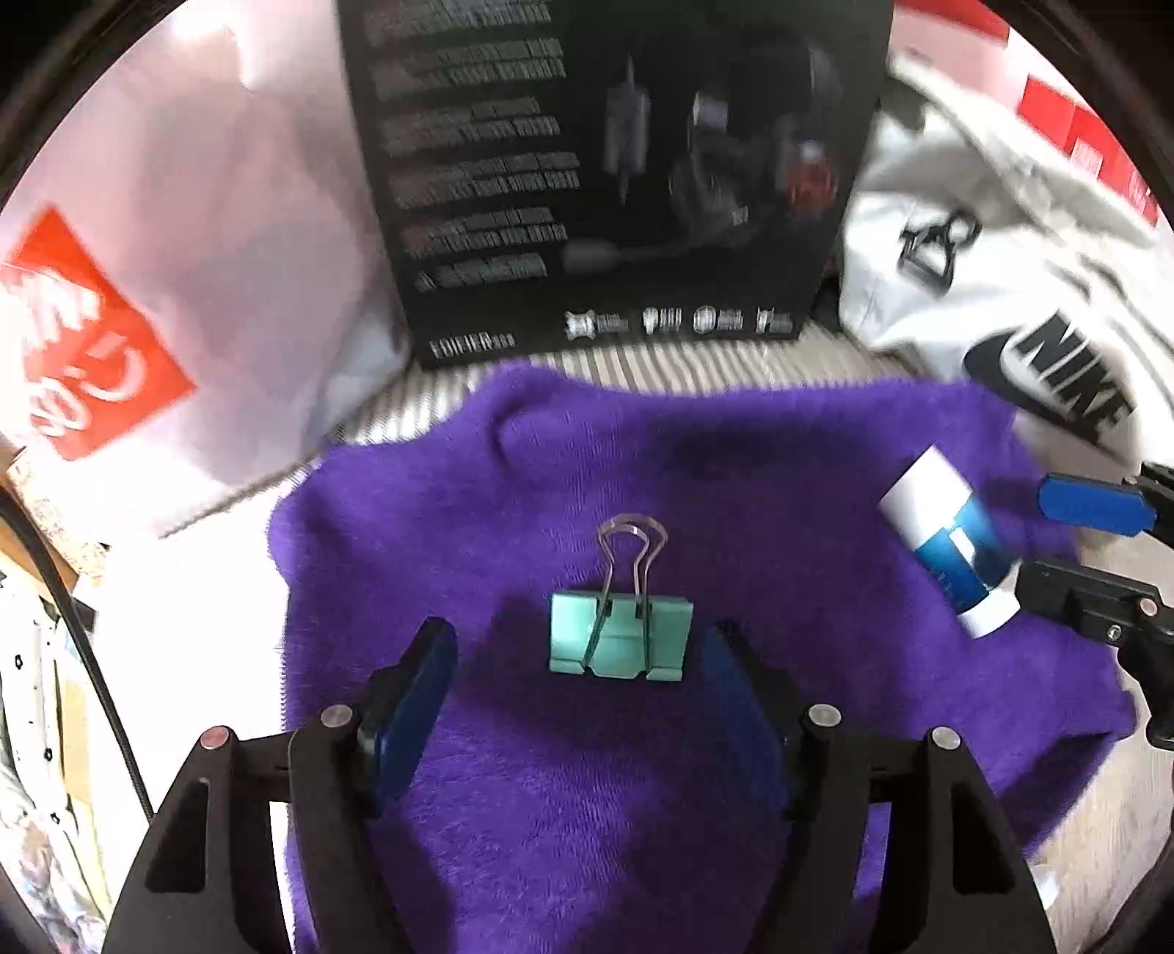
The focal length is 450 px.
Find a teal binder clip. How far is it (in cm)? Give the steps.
Location: (609, 634)
Endpoints: (562, 591), (688, 601)
Apparent size = sqrt((688 - 562)^2 + (601 - 591)^2) = 126 px
Physical size: about 3.6 cm
Depth = focal length * physical size / apparent size = 450 * 3.6 / 126 = 12.9 cm
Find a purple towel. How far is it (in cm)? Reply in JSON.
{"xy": [569, 813], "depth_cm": 11.2}
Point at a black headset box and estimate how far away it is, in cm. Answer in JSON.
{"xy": [580, 173], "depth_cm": 13.5}
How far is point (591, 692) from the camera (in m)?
0.131
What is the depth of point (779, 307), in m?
0.203
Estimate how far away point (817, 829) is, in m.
0.046
